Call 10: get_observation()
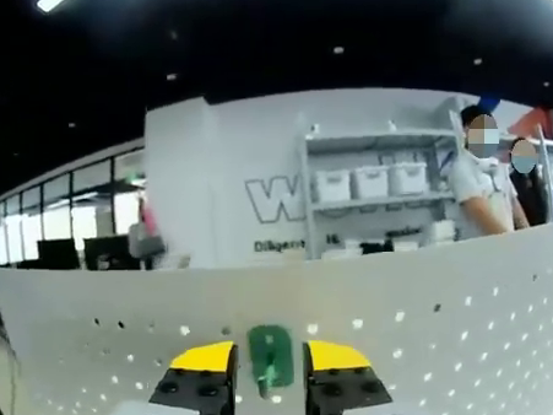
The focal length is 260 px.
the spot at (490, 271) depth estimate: 12.5 centimeters.
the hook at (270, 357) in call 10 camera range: 13.3 centimeters.
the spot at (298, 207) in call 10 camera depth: 264.1 centimeters.
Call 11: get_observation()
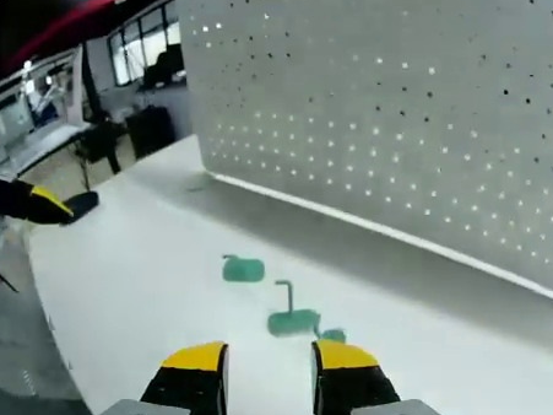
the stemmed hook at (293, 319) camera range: 21.6 centimeters.
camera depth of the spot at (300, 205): 37.2 centimeters.
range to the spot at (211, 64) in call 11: 32.4 centimeters.
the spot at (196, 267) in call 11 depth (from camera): 28.4 centimeters.
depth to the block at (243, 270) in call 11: 26.3 centimeters.
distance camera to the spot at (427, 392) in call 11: 14.6 centimeters.
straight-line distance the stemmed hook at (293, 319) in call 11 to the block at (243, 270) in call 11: 7.7 centimeters.
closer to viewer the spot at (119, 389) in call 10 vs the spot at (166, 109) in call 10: The spot at (119, 389) in call 10.
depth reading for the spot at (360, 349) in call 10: 13.0 centimeters.
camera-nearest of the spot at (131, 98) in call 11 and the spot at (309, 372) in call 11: The spot at (309, 372) in call 11.
